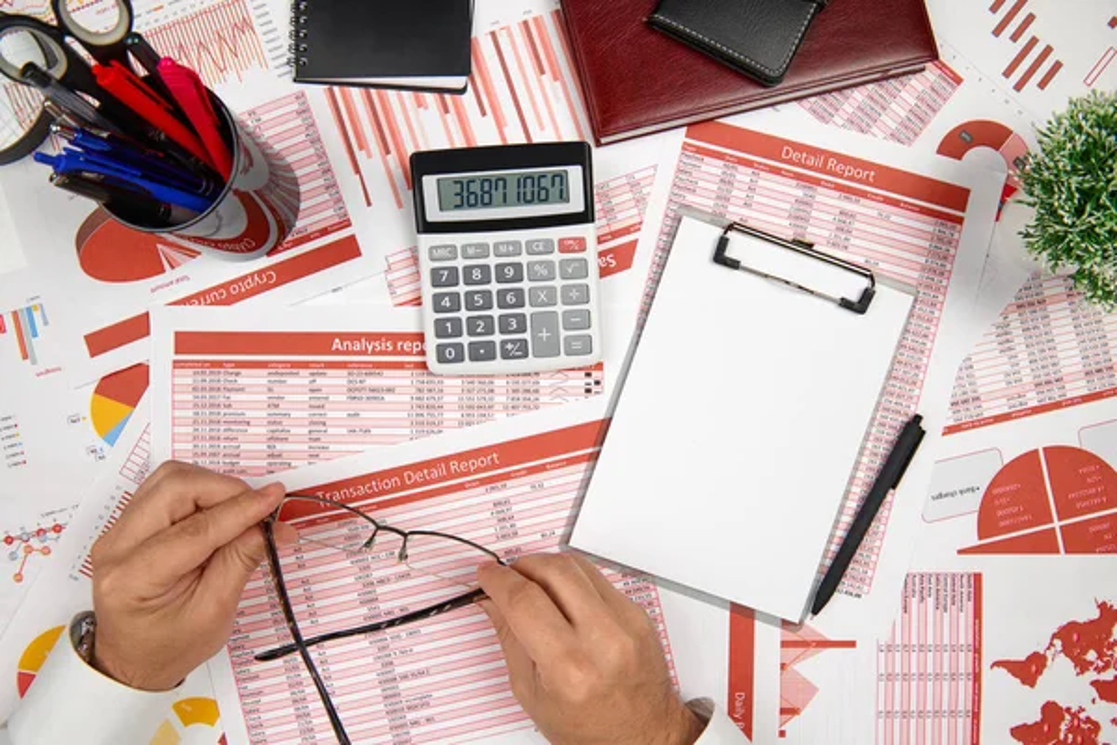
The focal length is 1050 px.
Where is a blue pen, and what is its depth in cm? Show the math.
Position in the image: (123, 177)
Endpoints: (36, 153), (211, 205)
Size in the image = √((211 − 36)² + (205 − 153)²) = 183 px
True size ≈ 9.2 cm
Depth = focal length × true size / size in the image = 1050 × 9.2 / 183 = 52.8 cm
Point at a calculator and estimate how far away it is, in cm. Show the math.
Position in the image: (507, 257)
Endpoints: (499, 146), (516, 371)
Size in the image = √((516 − 499)² + (371 − 146)²) = 226 px
True size ≈ 13.8 cm
Depth = focal length × true size / size in the image = 1050 × 13.8 / 226 = 64.1 cm
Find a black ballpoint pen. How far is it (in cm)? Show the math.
Position in the image: (870, 509)
Endpoints: (812, 613), (920, 416)
Size in the image = √((920 − 812)² + (613 − 416)²) = 225 px
True size ≈ 14.1 cm
Depth = focal length × true size / size in the image = 1050 × 14.1 / 225 = 65.8 cm
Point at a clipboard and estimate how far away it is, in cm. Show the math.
Position in the image: (741, 414)
Endpoints: (686, 585), (801, 243)
Size in the image = √((801 − 686)² + (585 − 243)²) = 361 px
True size ≈ 22.7 cm
Depth = focal length × true size / size in the image = 1050 × 22.7 / 361 = 66.0 cm
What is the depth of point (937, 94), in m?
0.673
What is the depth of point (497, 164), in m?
0.635
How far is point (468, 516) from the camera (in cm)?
66.9
